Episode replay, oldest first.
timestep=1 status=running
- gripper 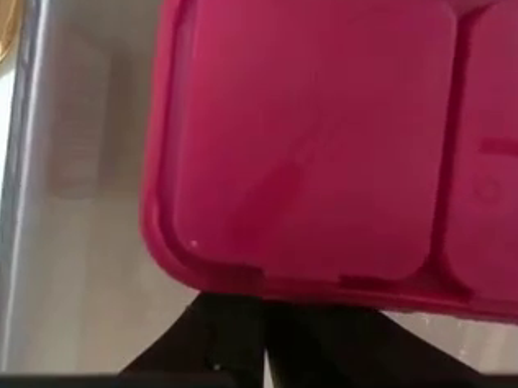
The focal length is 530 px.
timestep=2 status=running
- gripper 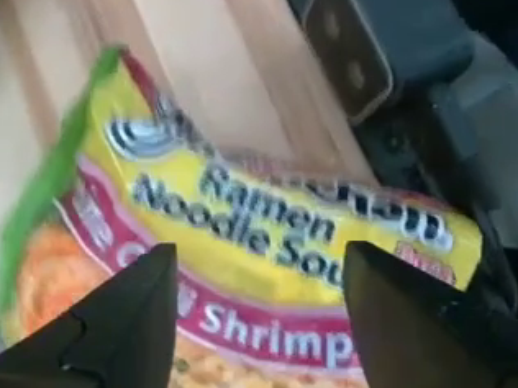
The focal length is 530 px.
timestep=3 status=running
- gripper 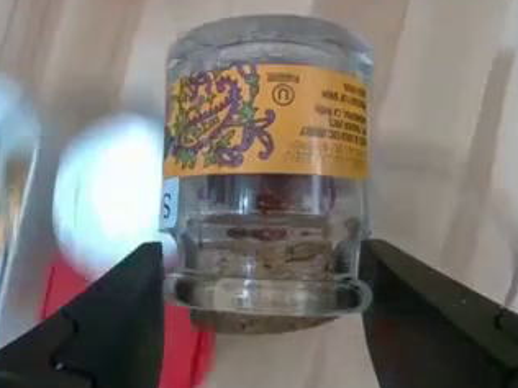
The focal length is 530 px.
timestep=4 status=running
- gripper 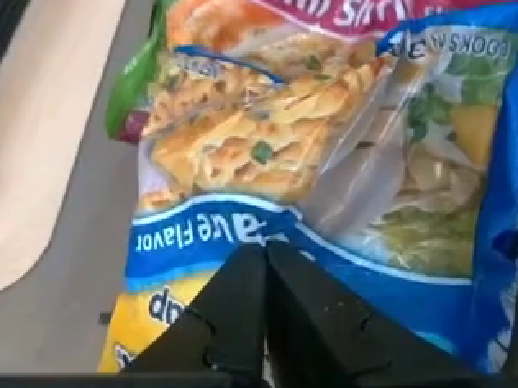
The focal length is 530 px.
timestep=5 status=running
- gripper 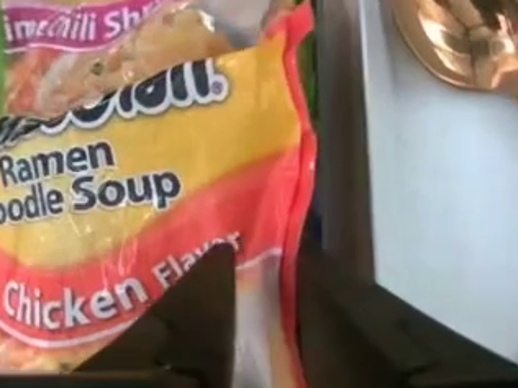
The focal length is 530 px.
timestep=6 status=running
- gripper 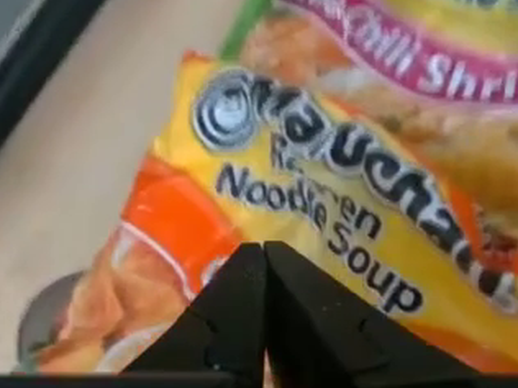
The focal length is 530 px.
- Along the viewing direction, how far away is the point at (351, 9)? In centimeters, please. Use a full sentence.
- The distance from the camera to the point at (351, 9) is 15cm.
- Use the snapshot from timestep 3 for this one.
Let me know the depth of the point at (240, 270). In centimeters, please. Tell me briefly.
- The point at (240, 270) sits 9cm from the camera.
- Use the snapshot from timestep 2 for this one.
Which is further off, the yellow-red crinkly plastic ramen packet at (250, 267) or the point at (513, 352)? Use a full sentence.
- From the camera's viewpoint, the farther of the yellow-red crinkly plastic ramen packet at (250, 267) and the point at (513, 352) is the yellow-red crinkly plastic ramen packet at (250, 267).
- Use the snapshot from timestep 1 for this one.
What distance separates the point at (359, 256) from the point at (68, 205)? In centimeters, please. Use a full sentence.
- From the point at (359, 256) to the point at (68, 205) it is 10cm.
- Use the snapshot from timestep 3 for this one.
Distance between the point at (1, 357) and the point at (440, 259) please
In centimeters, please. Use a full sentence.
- Measured in 3D, the distance from the point at (1, 357) to the point at (440, 259) is 23cm.
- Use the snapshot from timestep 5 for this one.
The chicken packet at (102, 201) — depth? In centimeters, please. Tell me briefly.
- The chicken packet at (102, 201) is at a depth of 14cm.
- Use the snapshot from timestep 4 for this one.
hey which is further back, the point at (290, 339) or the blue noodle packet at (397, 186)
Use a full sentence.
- Of the point at (290, 339) and the blue noodle packet at (397, 186), the more remote from the camera is the blue noodle packet at (397, 186).
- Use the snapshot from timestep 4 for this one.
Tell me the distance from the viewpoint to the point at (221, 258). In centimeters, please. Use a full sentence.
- Seen from the camera, the point at (221, 258) lies at a depth of 12cm.
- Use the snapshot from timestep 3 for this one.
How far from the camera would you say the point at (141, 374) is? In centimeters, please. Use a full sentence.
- The distance from the camera to the point at (141, 374) comes out to 8cm.
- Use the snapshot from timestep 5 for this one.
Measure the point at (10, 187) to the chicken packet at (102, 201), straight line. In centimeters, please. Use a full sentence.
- A straight line from the point at (10, 187) to the chicken packet at (102, 201) would be 3cm long.
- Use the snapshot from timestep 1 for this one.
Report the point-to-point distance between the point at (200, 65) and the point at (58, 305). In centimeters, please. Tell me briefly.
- Straight-line distance, the point at (200, 65) to the point at (58, 305): 11cm.
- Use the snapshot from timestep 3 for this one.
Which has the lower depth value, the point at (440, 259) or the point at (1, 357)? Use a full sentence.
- Of the point at (1, 357) and the point at (440, 259), the one nearer the lens is the point at (1, 357).
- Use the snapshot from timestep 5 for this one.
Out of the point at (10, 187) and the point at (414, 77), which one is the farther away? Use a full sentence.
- Given the point at (10, 187) and the point at (414, 77), the farther one from the lens is the point at (414, 77).
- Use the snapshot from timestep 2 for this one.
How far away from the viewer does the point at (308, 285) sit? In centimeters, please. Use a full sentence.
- The camera sees the point at (308, 285) at a depth of 14cm.
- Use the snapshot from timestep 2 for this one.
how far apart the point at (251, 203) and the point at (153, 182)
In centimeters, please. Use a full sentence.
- Measured point to point, the point at (251, 203) and the point at (153, 182) are 3cm apart.
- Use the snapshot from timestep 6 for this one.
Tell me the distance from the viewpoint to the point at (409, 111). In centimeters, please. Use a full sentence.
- The photo places the point at (409, 111) at a depth of 14cm.
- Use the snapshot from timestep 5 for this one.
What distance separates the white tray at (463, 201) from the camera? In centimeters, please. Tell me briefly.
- The depth of the white tray at (463, 201) is 20cm.
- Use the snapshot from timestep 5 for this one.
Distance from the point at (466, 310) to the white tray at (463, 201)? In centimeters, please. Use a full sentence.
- Going straight from the white tray at (463, 201) to the point at (466, 310) covers 4cm.
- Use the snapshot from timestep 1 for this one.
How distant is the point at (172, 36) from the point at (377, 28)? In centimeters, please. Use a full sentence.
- The estimated distance from the point at (172, 36) to the point at (377, 28) is 3cm.
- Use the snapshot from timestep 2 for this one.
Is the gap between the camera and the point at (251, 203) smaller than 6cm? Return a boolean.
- false
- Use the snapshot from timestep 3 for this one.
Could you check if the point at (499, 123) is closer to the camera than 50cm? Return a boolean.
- true
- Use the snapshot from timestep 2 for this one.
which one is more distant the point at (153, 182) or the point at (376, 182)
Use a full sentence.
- Measured from the camera, the farther of the point at (153, 182) and the point at (376, 182) is the point at (376, 182).
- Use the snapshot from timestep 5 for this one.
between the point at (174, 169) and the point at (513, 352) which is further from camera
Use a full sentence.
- Depth comparison of the point at (174, 169) and the point at (513, 352): the farther is the point at (513, 352).
